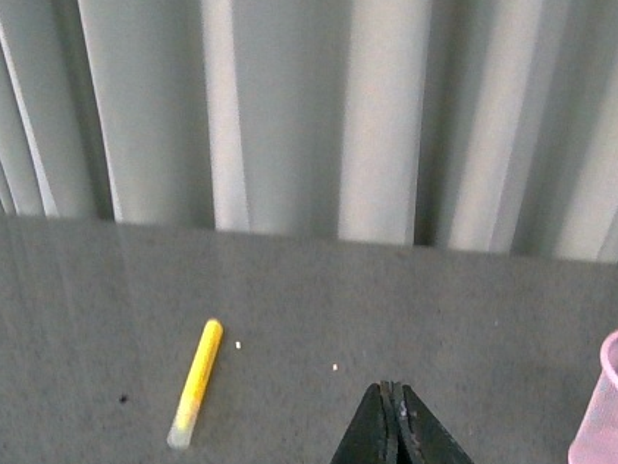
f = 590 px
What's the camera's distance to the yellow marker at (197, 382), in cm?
The estimated depth of the yellow marker at (197, 382) from the camera is 43.9 centimeters.
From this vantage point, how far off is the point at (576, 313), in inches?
Along the camera's viewing axis, the point at (576, 313) is 22.0 inches out.
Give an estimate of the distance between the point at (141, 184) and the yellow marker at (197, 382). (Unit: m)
The Euclidean distance from the point at (141, 184) to the yellow marker at (197, 382) measures 0.306 meters.
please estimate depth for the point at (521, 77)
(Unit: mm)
The camera is separated from the point at (521, 77) by 558 millimeters.
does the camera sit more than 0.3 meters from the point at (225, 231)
Yep
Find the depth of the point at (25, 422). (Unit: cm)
The point at (25, 422) sits 41.6 centimeters from the camera.
